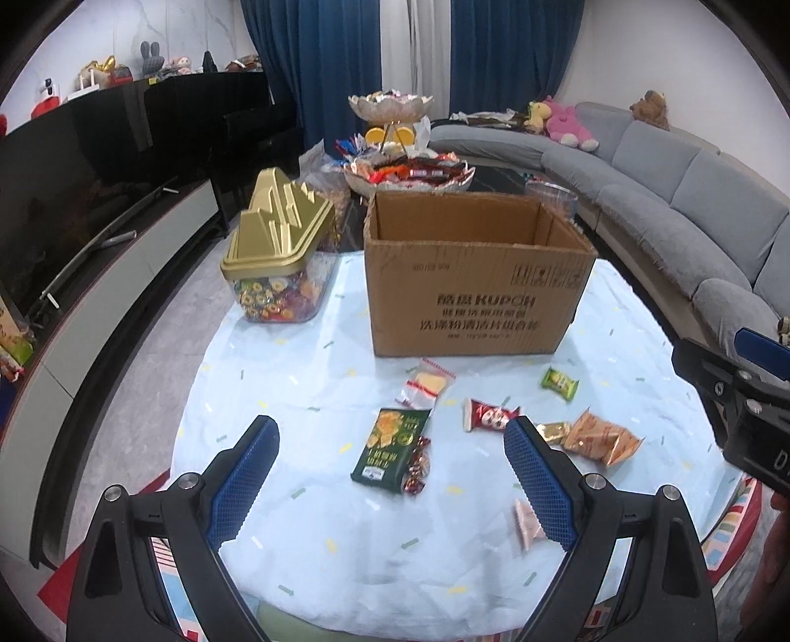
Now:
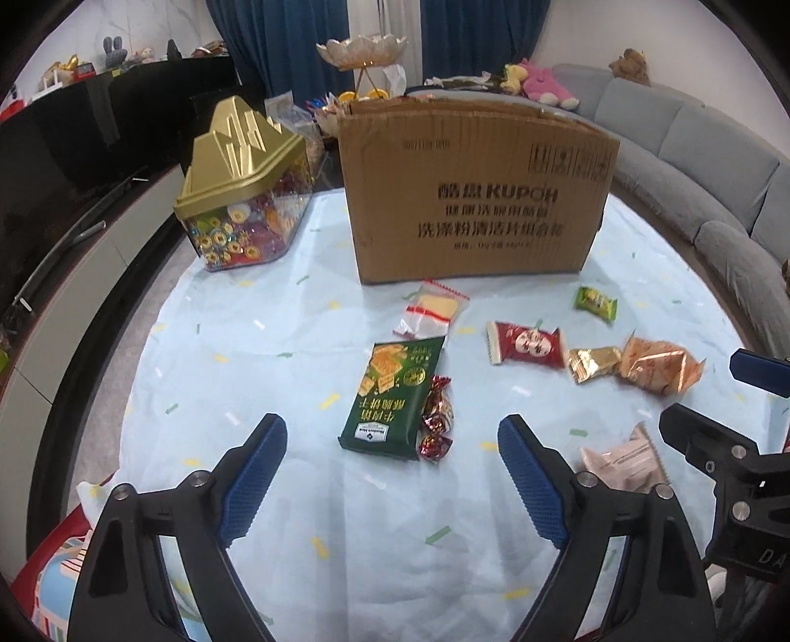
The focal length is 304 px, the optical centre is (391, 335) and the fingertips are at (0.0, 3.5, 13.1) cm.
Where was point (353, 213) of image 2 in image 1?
[371, 308]
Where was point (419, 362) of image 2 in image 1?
[410, 428]
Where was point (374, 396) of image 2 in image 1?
[377, 449]
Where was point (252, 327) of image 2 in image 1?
[288, 381]
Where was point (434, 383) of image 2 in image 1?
[419, 442]
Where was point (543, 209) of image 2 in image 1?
[522, 311]
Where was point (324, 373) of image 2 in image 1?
[342, 425]
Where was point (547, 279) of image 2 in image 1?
[523, 360]
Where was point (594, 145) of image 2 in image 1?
[570, 262]
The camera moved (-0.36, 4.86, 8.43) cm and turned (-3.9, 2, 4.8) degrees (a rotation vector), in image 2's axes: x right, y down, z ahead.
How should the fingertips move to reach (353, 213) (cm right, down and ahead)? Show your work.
Match in image 1: (371, 308)
Lens distortion: too large to triangulate
Depth ≈ 21.7 cm
Right of the camera ≈ -2.9 cm
Down from the camera ≈ -9.3 cm
From the fingertips = (right, down, depth) - fingertips = (-2.9, -9.3, 21.7) - (0.0, 3.5, 13.1) = (-2.9, -12.8, 8.6) cm
Would closing now pinch that exact spot? no
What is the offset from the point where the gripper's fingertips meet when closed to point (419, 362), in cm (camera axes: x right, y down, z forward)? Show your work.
Match in image 1: (410, 428)
Lens distortion: too large to triangulate
Depth ≈ 19.1 cm
Right of the camera = (x - centre x) · depth / focal length = (419 - 391) · 19.1 / 304 = 1.8 cm
Down from the camera = (y - centre y) · depth / focal length = (362 - 335) · 19.1 / 304 = 1.7 cm
From the fingertips = (right, down, depth) - fingertips = (1.8, 1.7, 19.1) - (0.0, 3.5, 13.1) = (1.8, -1.8, 6.0) cm
Would closing now pinch that exact spot? no
